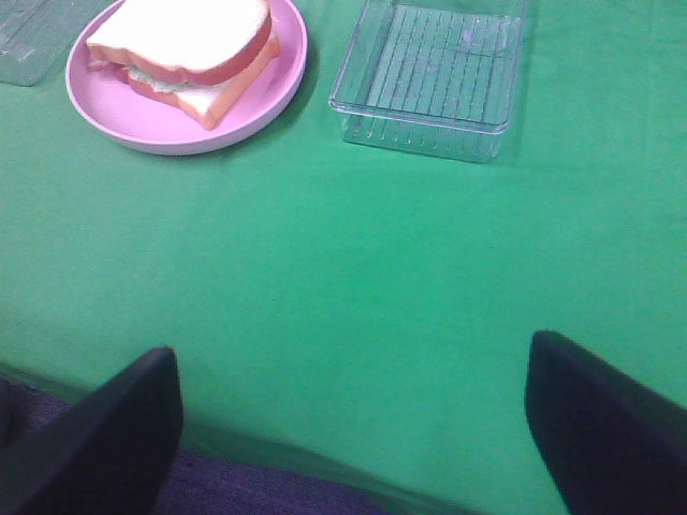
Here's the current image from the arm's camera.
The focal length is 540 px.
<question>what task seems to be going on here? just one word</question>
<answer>sandwich-making</answer>
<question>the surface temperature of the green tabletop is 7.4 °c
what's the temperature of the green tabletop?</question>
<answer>7.4 °c</answer>
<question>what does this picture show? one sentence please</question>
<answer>it shows a gripper's view of a green surface with a sandwich on a pink plate and clear plastic containers near the top.</answer>
<question>How far away does the stacked toy sandwich near (184, 55) sit from the point where this was shot?</question>
<answer>around 44.3 cm</answer>
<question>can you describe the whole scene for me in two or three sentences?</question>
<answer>a sandwich that looks like a toy sits on a round pink plate on a green surface. there's an empty clear container with a ridged bottom to its right, and part of another clear container in the top left corner. two dark gripper fingers poke in from the bottom, and most of the green surface is bare.</answer>
